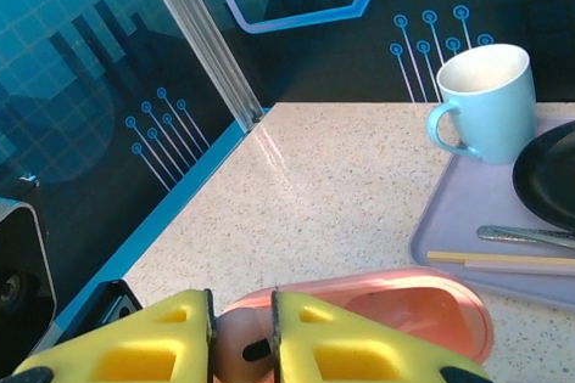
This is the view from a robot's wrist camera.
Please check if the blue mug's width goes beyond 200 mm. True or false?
False.
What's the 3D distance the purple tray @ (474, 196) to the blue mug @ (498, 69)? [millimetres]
130 mm.
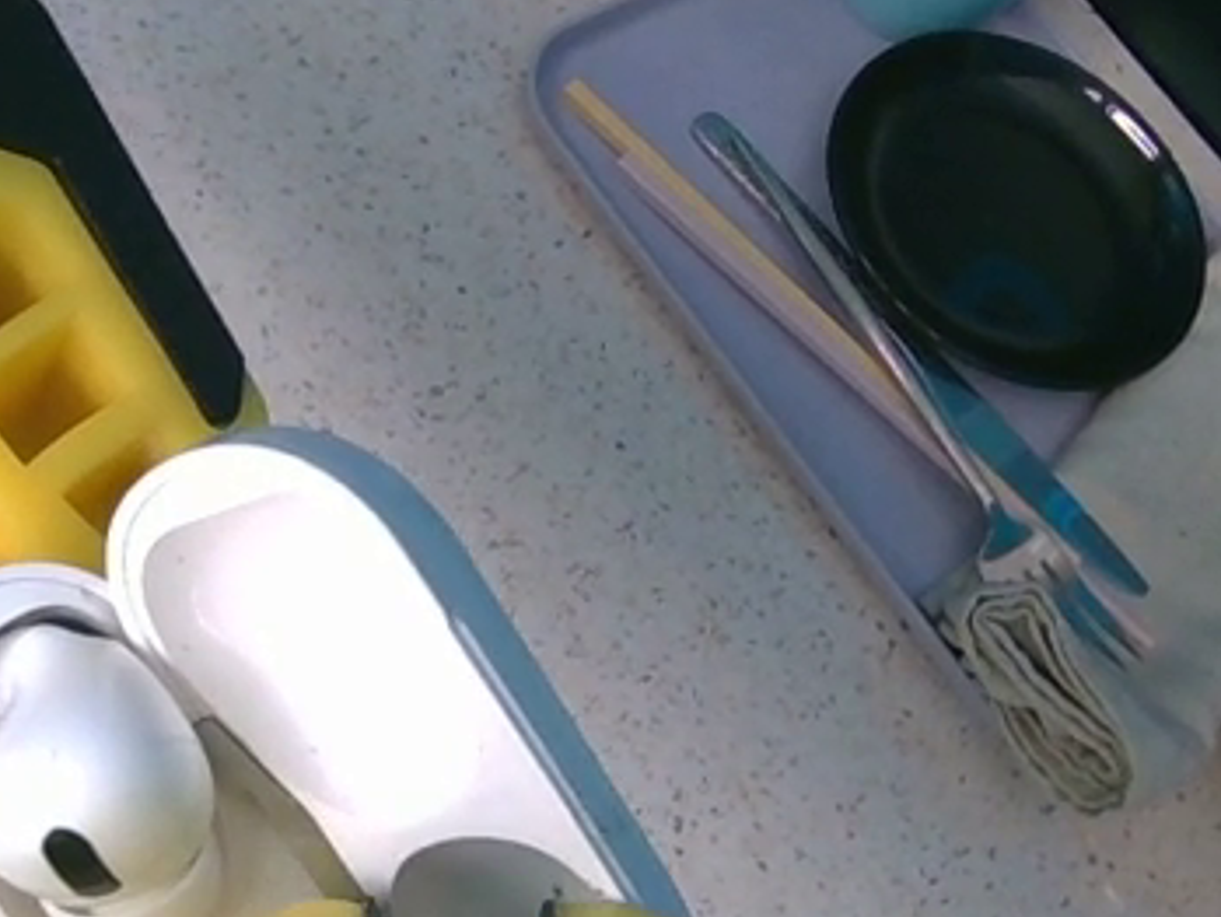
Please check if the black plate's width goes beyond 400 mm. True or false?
False.
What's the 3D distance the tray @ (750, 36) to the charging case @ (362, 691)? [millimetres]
481 mm.
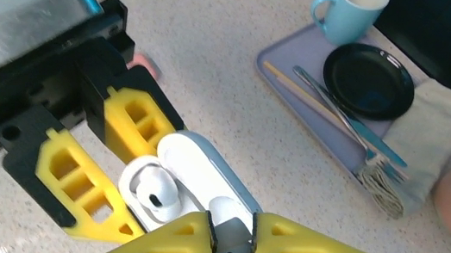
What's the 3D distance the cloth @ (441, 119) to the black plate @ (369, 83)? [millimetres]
117 mm.
